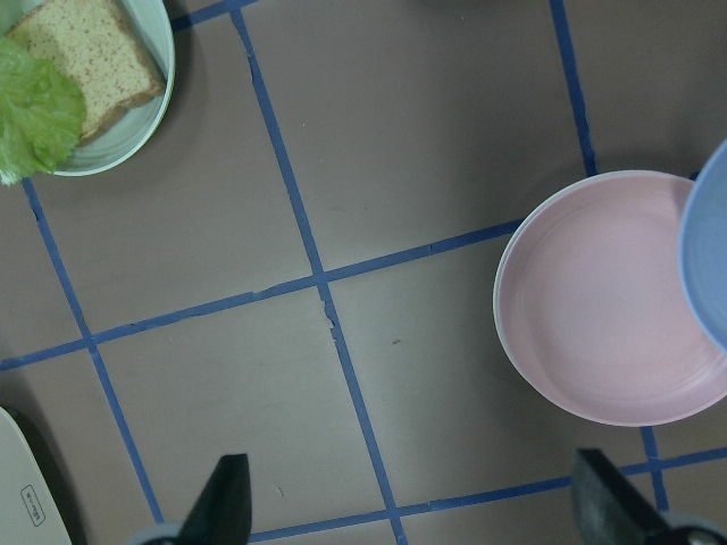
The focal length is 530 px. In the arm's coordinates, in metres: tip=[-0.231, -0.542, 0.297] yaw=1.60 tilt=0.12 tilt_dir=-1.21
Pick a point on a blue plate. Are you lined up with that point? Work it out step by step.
Blue plate: at (702, 237)
Spot straight below the gripper: (424, 286)
Error right in the picture ≈ 0.196 m
Error up in the picture ≈ 0.046 m
Picture right, in the arm's axes = (cos(yaw), sin(yaw)) = (cos(1.60), sin(1.60)) = (-0.029, 1.000)
Picture up, in the arm's axes = (-sin(yaw), cos(yaw)) = (-1.000, -0.029)
Move = error right · picture right + error up · picture up = 0.196 · (-0.029, 1.000) + 0.046 · (-1.000, -0.029) = (-0.052, 0.195) m
New position = tip + move = (-0.231, -0.542) + (-0.052, 0.195) = (-0.283, -0.347) m
Distance to move = √((-0.052)² + 0.195²) = 0.202 m
Lined up (within 0.02 m)? 0.202 ≥ 0.02, so no
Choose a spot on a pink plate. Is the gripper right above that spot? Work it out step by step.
Pink plate: at (596, 324)
Spot straight below the gripper: (424, 286)
Error right in the picture ≈ 0.143 m
Error up in the picture ≈ -0.030 m
Picture right, in the arm's axes = (cos(yaw), sin(yaw)) = (cos(1.60), sin(1.60)) = (-0.029, 1.000)
Picture up, in the arm's axes = (-sin(yaw), cos(yaw)) = (-1.000, -0.029)
Move = error right · picture right + error up · picture up = 0.143 · (-0.029, 1.000) + (-0.030) · (-1.000, -0.029) = (0.026, 0.144) m
New position = tip + move = (-0.231, -0.542) + (0.026, 0.144) = (-0.205, -0.398) m
Distance to move = √(0.026² + 0.144²) = 0.146 m
Lined up (within 0.02 m)? 0.146 ≥ 0.02, so no
